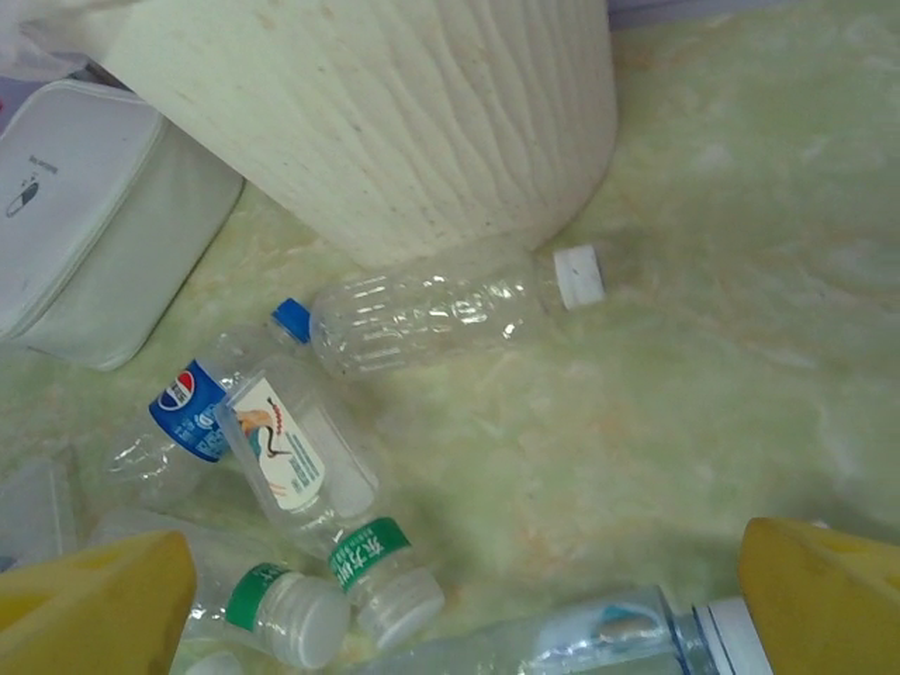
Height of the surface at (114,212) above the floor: 82 mm
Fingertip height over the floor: 193 mm
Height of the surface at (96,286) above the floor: 61 mm
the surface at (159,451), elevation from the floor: 55 mm
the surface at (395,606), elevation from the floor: 42 mm
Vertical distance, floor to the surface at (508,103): 113 mm
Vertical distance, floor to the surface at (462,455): 0 mm
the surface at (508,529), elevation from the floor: 0 mm
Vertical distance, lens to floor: 285 mm
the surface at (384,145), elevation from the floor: 132 mm
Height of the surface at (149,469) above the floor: 54 mm
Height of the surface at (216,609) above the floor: 49 mm
